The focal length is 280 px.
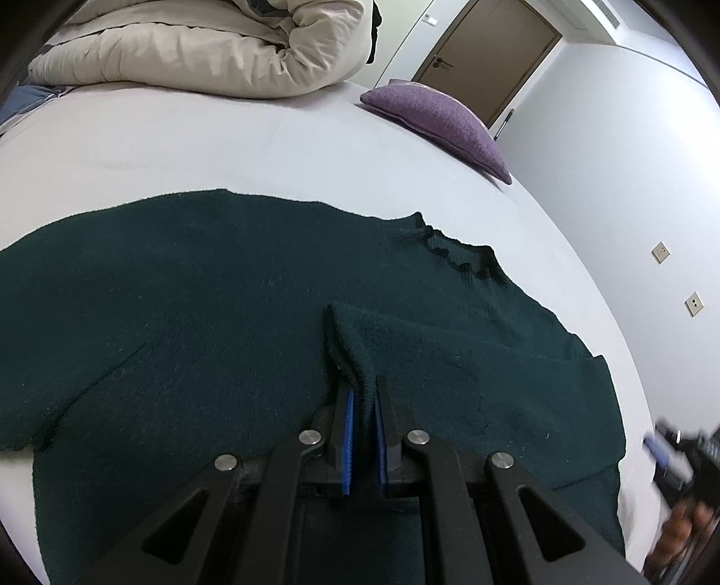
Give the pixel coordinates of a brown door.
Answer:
[490, 53]

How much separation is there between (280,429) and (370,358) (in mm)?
54

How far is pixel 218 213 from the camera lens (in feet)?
0.451

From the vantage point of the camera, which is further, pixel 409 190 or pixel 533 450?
pixel 409 190

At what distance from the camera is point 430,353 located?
0.474 ft

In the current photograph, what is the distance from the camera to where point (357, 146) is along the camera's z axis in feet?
1.090

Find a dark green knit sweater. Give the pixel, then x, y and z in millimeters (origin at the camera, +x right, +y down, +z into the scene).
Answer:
(202, 293), at (-71, -8, 110)

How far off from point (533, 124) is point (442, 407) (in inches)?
102.59

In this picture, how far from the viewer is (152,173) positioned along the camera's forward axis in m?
0.151

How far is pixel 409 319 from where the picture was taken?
167mm

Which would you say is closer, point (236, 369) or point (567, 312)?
point (236, 369)

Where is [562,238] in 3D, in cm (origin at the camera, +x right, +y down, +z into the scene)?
(65.6, -23.5, 68.9)

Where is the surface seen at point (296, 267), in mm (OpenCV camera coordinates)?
(-35, -24, 147)

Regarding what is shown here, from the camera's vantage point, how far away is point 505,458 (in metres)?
0.061

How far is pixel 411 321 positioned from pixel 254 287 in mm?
93

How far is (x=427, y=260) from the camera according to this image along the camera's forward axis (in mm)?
213

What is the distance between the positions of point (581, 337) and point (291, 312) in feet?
1.410

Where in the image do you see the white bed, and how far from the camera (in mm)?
(225, 145), 209 mm

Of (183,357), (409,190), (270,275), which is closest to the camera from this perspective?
(183,357)

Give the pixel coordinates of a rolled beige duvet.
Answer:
(216, 49)

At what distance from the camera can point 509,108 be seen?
1.797 metres

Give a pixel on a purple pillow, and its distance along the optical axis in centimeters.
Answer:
(441, 122), 52.9 centimeters
